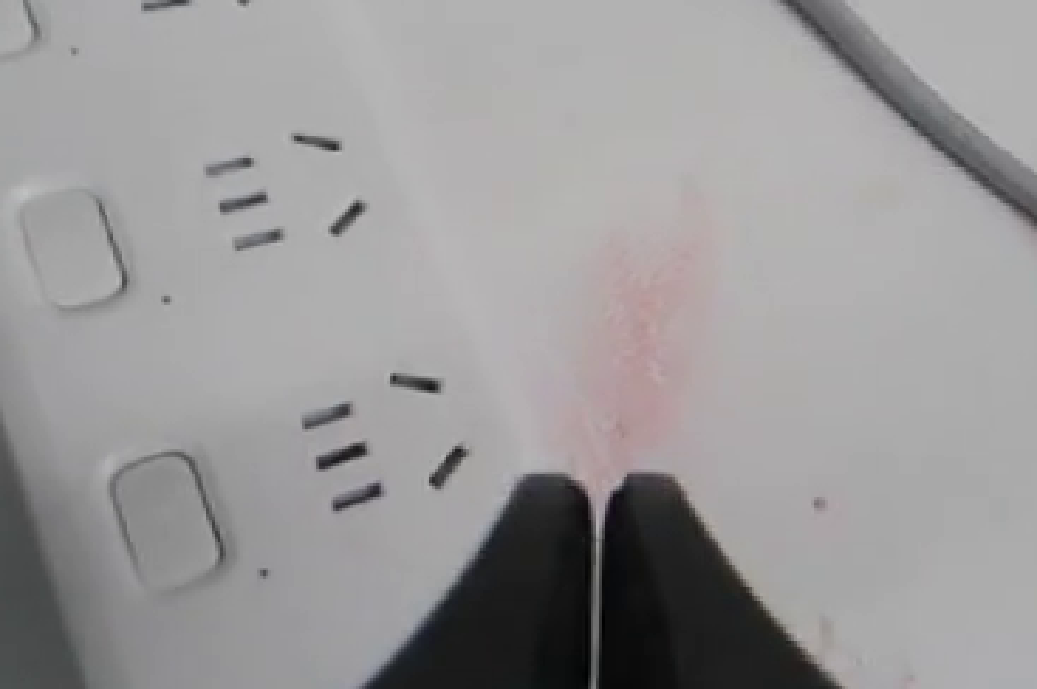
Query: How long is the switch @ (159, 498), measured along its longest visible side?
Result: 1.8 cm
